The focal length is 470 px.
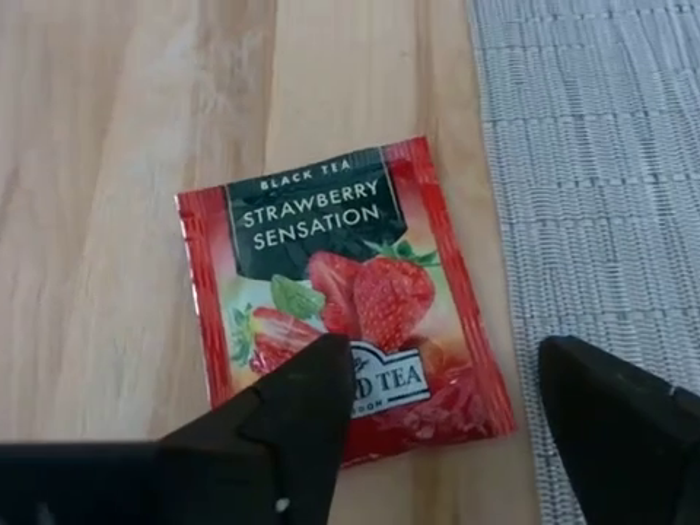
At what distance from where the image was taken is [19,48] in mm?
160

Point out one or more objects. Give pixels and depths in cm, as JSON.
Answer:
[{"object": "red strawberry tea packet", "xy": [346, 298], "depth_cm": 11.2}]

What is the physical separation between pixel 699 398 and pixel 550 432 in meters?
0.033

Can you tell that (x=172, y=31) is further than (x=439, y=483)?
Yes

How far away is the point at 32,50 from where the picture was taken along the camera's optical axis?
0.159 metres

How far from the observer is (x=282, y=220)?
0.395 feet

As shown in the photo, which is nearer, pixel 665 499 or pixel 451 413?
pixel 665 499

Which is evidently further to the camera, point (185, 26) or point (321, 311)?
point (185, 26)

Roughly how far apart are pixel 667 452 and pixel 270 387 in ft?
0.189

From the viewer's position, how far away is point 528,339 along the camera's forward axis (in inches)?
4.32

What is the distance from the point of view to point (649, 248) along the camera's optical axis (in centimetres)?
11.0

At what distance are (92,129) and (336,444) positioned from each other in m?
0.119

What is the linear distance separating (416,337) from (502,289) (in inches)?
1.01

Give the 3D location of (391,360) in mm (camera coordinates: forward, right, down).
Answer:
(107, 10, 22)

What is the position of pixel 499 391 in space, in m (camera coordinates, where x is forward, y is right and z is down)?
(0.103, 0.034, 0.029)

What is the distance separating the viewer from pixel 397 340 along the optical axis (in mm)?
108

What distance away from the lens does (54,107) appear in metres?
0.151

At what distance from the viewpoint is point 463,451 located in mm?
106
